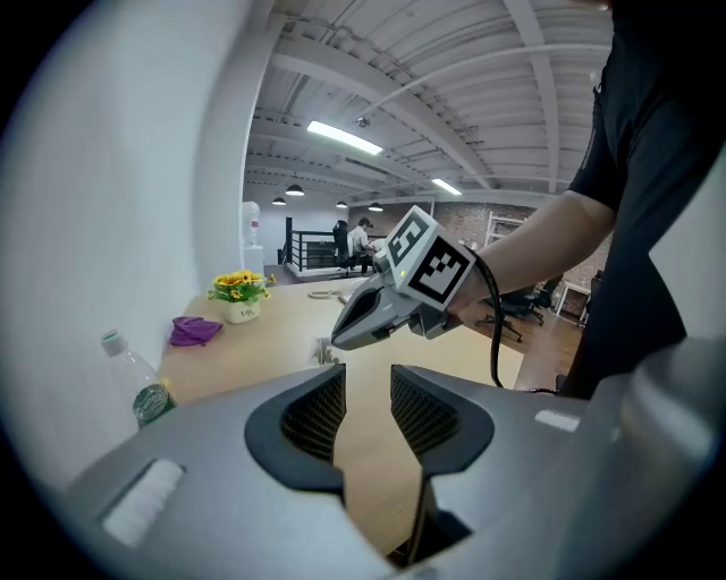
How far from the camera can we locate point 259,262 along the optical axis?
165.6 cm

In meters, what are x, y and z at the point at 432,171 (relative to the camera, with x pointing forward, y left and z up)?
(3.853, -1.780, 3.049)

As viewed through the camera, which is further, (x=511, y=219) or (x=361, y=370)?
(x=511, y=219)

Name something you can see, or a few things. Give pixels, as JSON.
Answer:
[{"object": "cup", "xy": [326, 356]}]

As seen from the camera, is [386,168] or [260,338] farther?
[386,168]

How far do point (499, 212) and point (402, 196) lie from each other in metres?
3.121

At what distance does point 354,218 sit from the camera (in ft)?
19.168

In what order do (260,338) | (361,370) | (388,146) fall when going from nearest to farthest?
1. (361,370)
2. (260,338)
3. (388,146)

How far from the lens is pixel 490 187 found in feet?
11.151

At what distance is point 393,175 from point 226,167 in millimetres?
4833

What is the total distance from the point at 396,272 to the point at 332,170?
5.659m

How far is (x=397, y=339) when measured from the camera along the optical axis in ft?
1.811

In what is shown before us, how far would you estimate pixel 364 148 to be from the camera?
223.4 cm

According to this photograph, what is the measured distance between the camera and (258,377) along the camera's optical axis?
1.095ft

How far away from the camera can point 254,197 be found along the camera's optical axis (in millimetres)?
4595

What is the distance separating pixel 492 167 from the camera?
2.819 metres

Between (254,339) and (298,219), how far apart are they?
5924mm

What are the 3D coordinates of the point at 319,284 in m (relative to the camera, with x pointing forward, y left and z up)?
(0.963, 0.263, 0.011)
